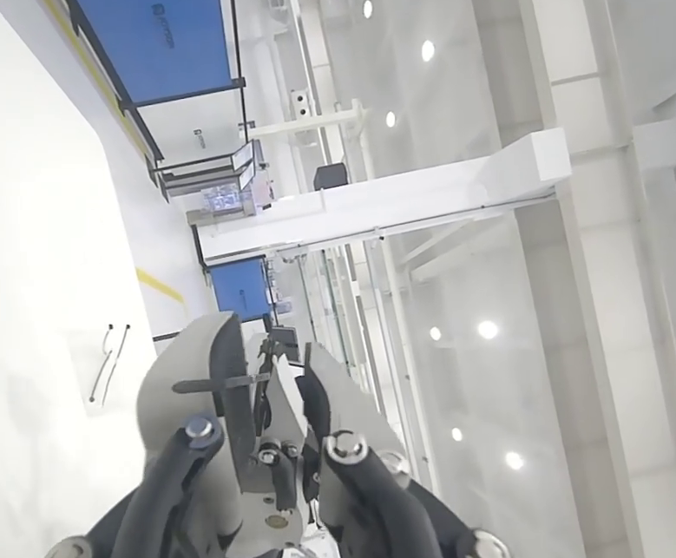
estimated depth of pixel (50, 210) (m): 0.42
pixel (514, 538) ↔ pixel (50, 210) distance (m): 4.60
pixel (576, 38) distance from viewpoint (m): 2.80
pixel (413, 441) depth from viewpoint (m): 4.93
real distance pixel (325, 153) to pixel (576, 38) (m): 2.81
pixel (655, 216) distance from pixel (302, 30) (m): 4.22
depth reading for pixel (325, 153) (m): 5.14
